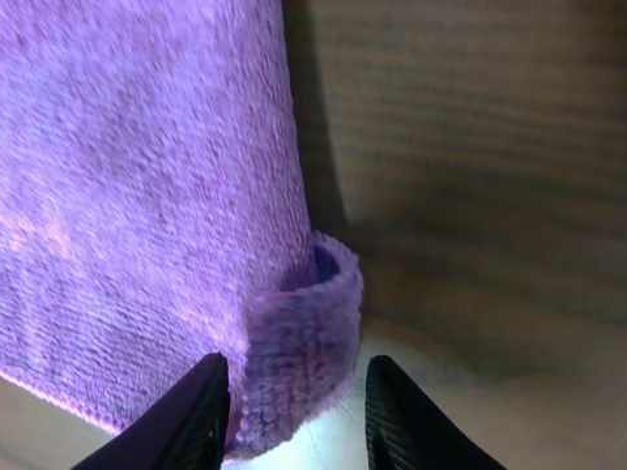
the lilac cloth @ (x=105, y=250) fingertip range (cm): 6.5
